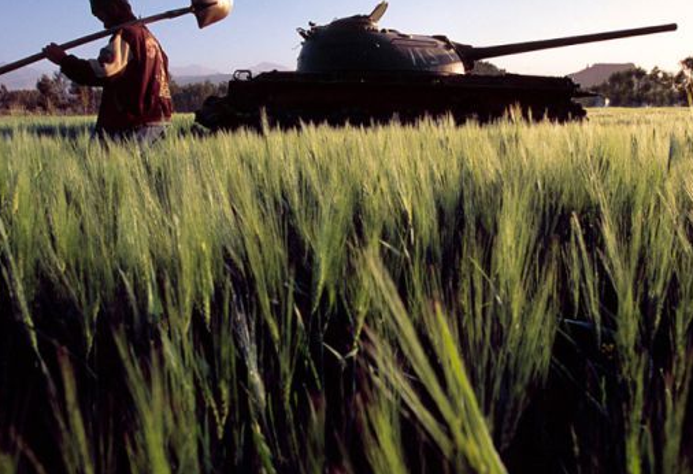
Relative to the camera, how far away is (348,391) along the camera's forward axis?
0.55 m

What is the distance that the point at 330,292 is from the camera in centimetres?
61

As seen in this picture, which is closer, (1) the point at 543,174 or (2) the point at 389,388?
(2) the point at 389,388

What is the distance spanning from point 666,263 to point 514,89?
565 centimetres

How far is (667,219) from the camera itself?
0.72 meters

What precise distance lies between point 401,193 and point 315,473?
0.55 meters

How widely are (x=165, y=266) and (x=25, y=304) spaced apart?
0.16m

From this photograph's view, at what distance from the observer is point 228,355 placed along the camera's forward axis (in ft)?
1.58

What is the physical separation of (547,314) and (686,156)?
822 millimetres

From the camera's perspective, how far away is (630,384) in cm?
45

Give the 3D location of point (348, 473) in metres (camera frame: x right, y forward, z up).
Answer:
(0.00, 0.42, -0.20)

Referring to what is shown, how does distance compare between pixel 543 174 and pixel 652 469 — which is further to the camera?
pixel 543 174

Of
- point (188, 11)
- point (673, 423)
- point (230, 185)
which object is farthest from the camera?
point (188, 11)

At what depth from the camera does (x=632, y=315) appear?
19.5 inches

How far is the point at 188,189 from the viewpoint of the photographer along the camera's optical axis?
785mm

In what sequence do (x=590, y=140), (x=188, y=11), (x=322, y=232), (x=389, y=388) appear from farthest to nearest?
(x=188, y=11) → (x=590, y=140) → (x=322, y=232) → (x=389, y=388)

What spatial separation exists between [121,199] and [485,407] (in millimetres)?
693

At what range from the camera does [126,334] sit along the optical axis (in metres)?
0.55

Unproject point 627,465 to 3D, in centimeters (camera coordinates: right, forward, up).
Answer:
(22, 39, -18)

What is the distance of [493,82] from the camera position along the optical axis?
222 inches

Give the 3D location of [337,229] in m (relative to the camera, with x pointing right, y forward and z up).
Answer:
(-0.01, 0.69, 0.01)

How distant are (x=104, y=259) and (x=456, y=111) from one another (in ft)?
18.6
